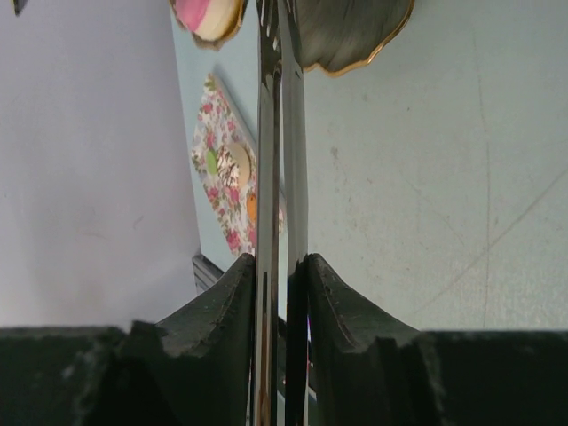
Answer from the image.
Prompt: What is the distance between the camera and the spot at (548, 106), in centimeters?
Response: 22.6 centimeters

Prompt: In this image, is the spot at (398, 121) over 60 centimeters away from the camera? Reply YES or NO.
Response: NO

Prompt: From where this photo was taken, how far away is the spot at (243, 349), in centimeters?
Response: 10.2 centimeters

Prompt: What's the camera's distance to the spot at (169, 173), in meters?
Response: 0.893 meters

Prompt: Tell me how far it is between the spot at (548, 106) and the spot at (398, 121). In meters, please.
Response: 0.117 meters

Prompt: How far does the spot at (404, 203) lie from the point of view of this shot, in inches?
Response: 13.3 inches

